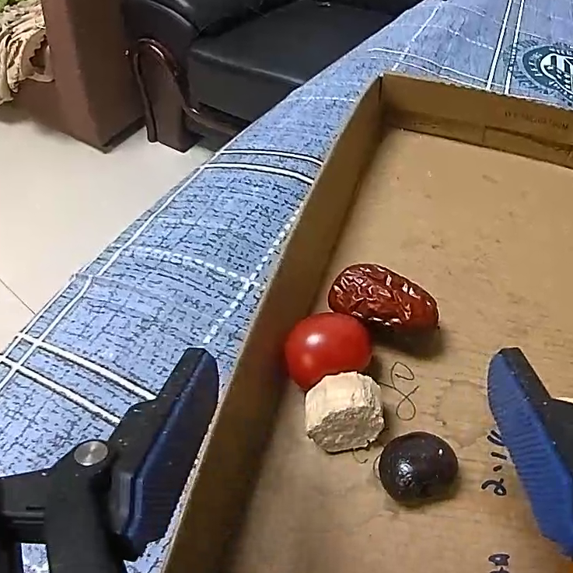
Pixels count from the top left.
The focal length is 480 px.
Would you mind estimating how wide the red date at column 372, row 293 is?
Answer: 1 in
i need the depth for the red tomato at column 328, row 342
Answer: 6 in
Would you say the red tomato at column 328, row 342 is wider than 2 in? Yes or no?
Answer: no
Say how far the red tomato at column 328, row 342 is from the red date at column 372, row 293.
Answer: 1 in
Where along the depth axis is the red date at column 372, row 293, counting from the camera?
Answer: 7 in
